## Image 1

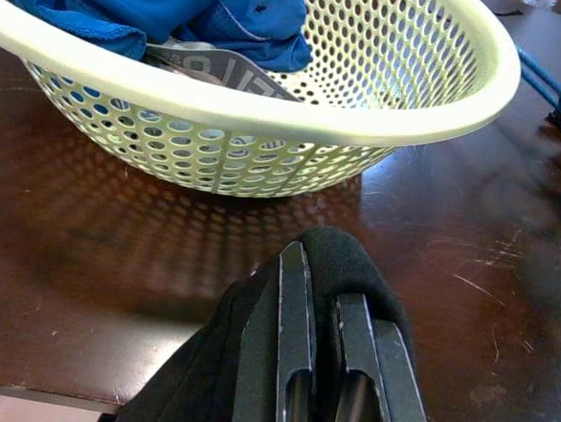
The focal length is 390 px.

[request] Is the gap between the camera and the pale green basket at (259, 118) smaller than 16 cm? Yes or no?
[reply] Yes
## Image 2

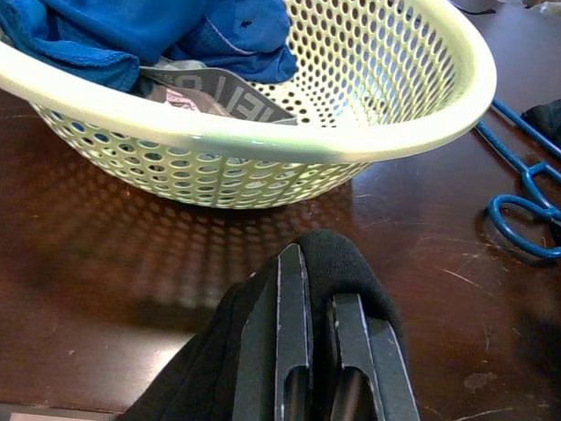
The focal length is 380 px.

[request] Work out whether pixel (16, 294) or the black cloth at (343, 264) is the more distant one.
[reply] Pixel (16, 294)
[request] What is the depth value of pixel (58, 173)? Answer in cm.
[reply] 20.7 cm
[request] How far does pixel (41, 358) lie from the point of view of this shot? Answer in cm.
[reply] 14.9 cm
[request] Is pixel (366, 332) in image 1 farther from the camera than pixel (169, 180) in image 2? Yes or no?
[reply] No
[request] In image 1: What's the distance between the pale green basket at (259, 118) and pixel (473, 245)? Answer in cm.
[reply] 19.2 cm
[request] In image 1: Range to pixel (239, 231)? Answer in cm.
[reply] 20.6 cm
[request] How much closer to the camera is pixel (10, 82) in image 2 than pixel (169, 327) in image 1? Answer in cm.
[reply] 6.4 cm
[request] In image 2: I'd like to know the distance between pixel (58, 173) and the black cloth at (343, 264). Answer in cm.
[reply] 18.8 cm
